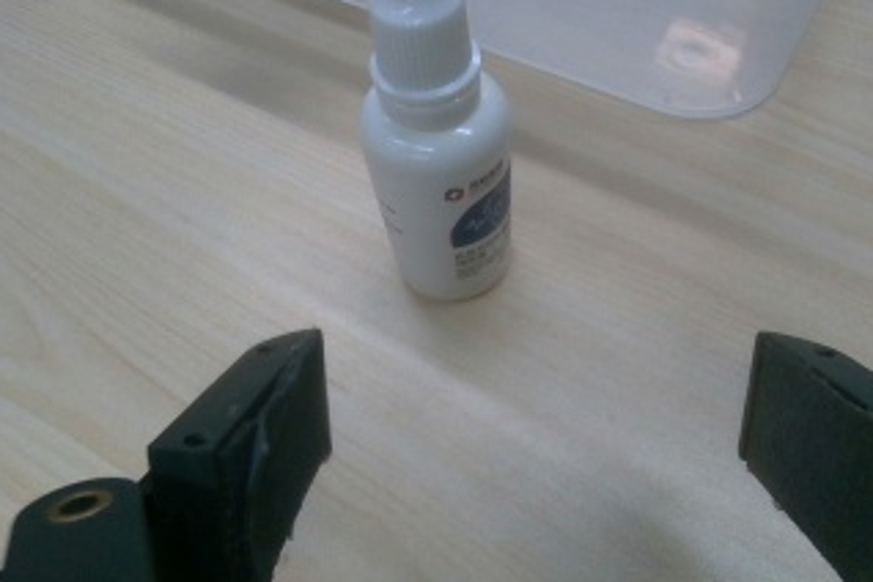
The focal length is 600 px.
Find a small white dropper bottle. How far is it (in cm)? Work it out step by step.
Position in the image: (440, 166)
Edges: (363, 148), (509, 148)
Size in pixels = 509 - 363 = 146 px
Actual size ~ 2.8 cm
Depth = focal length * actual size / size in pixels = 600 * 2.8 / 146 = 11.5 cm
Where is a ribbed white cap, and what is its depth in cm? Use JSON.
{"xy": [424, 39], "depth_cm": 9.7}
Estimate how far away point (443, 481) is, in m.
0.13
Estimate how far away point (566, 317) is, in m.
0.15
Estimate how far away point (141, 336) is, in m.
0.15
